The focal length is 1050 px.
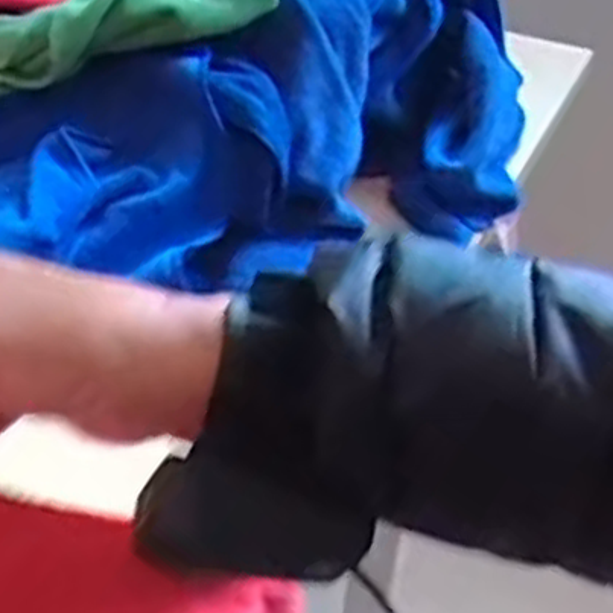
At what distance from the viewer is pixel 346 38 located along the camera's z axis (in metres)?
0.710

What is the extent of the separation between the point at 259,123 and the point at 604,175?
0.256 m

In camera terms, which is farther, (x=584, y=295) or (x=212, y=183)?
(x=212, y=183)

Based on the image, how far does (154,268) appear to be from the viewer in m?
0.599

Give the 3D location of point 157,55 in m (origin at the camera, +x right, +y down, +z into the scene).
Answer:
(-0.096, -0.161, 0.674)

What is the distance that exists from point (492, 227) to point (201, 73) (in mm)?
245

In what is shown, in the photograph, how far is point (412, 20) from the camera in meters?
0.786

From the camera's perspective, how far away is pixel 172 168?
2.170ft

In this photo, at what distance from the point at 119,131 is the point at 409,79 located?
240mm

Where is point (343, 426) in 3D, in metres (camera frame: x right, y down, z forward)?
(0.011, 0.036, 0.311)

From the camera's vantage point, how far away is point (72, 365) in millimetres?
315

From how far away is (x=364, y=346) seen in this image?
30.5cm

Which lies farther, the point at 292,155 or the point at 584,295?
the point at 292,155

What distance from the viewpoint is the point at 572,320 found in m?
0.319

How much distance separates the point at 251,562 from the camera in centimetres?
32.5

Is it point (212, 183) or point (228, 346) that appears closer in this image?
point (228, 346)

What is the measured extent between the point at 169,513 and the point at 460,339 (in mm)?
101

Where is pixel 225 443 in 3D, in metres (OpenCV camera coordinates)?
(-0.024, 0.041, 0.315)

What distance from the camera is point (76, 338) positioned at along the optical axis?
1.025ft

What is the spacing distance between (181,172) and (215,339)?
0.360 m

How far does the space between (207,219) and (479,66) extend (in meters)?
0.268
